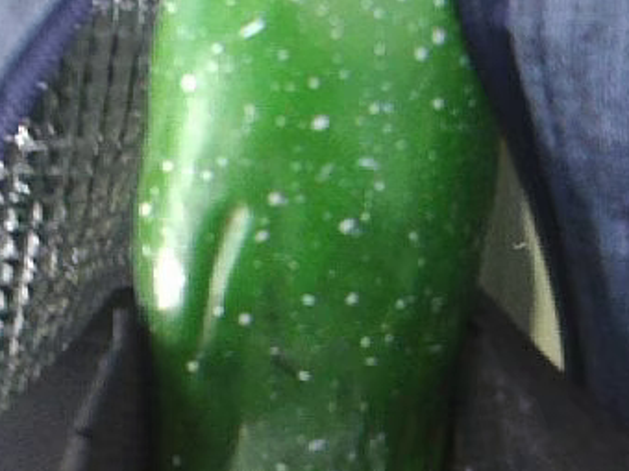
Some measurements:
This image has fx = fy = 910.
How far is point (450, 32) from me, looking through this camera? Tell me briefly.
8.7 cm or so.
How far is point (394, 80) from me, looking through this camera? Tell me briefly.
8.6 cm or so.
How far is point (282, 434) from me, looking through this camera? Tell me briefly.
9.6 cm or so.
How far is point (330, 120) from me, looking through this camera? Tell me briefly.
8.5 cm or so.
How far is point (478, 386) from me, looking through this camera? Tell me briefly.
9.7 cm or so.
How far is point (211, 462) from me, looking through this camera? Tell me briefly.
9.9 cm or so.
